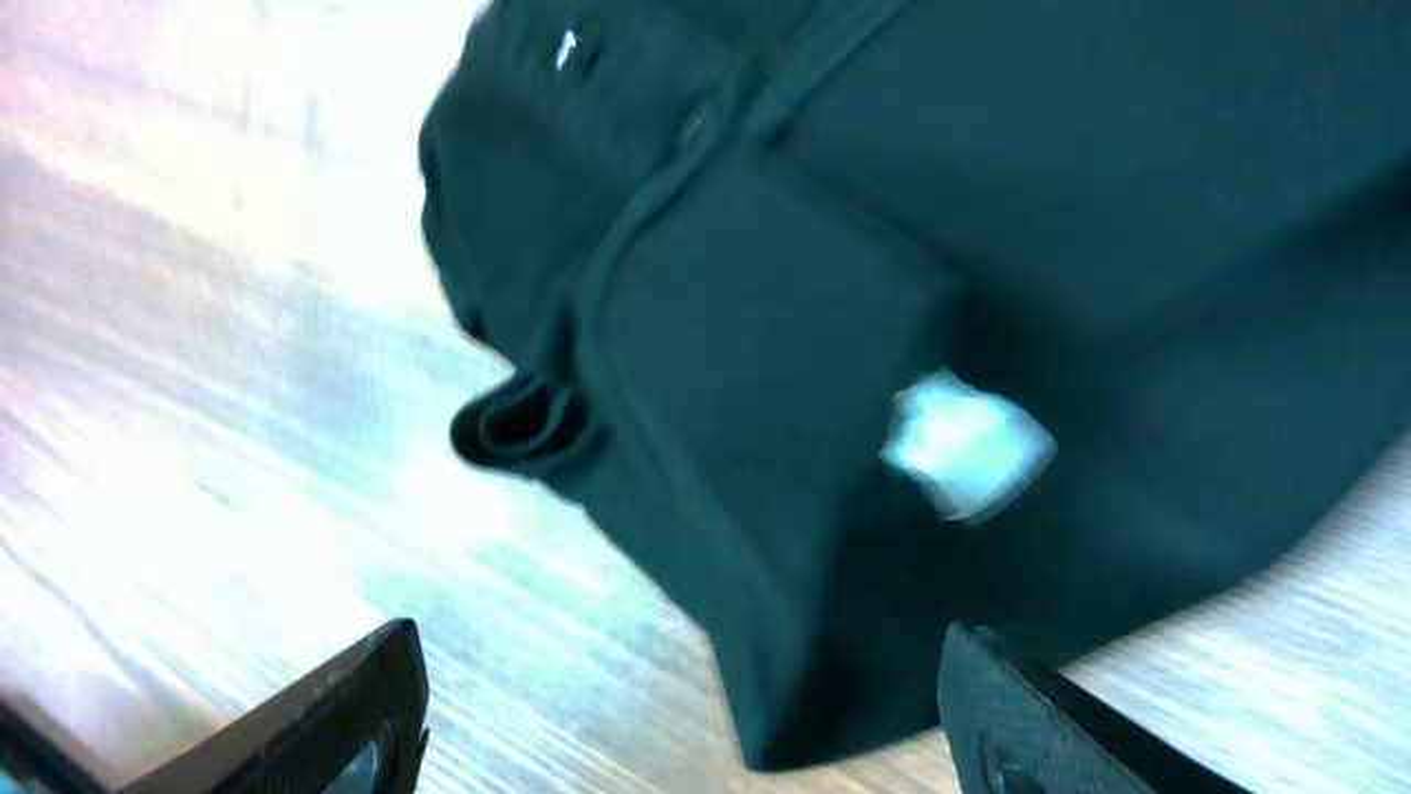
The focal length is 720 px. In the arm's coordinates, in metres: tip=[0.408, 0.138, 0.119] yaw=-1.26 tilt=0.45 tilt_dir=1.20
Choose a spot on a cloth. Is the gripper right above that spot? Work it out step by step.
Cloth: at (1173, 188)
Going straight down, the gripper lands at: (852, 452)
Error right in the picture ≈ 0.074 m
Error up in the picture ≈ 0.072 m
Picture right, in the arm's axes = (cos(yaw), sin(yaw)) = (cos(-1.26), sin(-1.26)) = (0.306, -0.952)
Picture up, in the arm's axes = (-sin(yaw), cos(yaw)) = (0.952, 0.306)
Move = error right × picture right + error up × picture up = 0.074 × (0.306, -0.952) + 0.072 × (0.952, 0.306) = (0.091, -0.048) m
New position = tip + move = (0.408, 0.138) + (0.091, -0.048) = (0.499, 0.090) m
Length of the move = √(0.091² + (-0.048)²) = 0.103 m
Lined up (within 0.02 m)? 0.103 ≥ 0.02, so no
